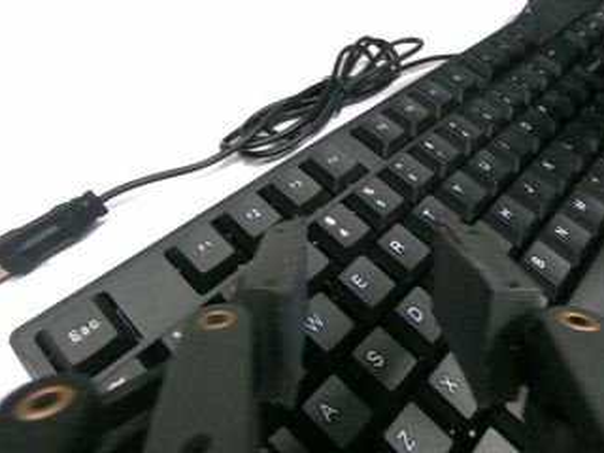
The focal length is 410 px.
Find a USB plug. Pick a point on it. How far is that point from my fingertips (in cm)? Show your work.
Where the fingertips would meet: pixel (370, 253), depth ≈ 11.4 cm
USB plug: pixel (31, 242), depth ≈ 13.1 cm
Ahead = object depth - fingertip depth = 13.1 - 11.4 = 1.7 cm
Right of the fingertips ≈ -10.8 cm
Down from the fingertips ≈ -0.2 cm
Total distance = √(ahead² + right² + down²) = √(1.7² + (-10.8)² + (-0.2)²) = 10.9 cm
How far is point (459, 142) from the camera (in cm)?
17.0
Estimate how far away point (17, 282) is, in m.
0.13
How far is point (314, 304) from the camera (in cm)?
11.8
